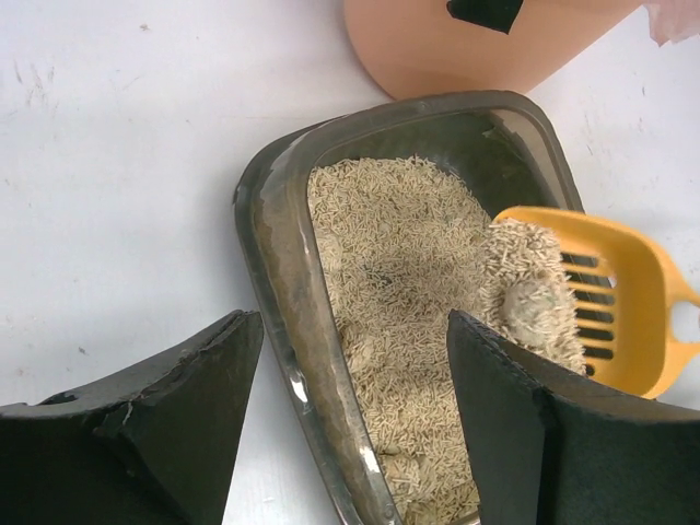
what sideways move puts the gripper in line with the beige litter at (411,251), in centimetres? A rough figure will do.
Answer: Probably 5 cm to the right.
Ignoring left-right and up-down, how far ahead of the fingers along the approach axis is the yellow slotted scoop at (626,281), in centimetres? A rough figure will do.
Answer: 7 cm.
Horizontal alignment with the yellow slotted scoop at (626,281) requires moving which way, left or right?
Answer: Right, I think.
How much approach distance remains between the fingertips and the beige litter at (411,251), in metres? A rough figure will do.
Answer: About 0.16 m.
